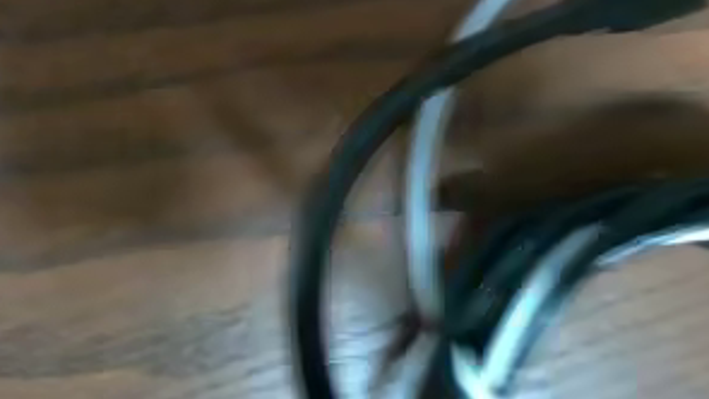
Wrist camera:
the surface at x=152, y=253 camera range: 134 millimetres
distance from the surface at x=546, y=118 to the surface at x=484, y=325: 39 millimetres
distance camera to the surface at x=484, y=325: 120 millimetres
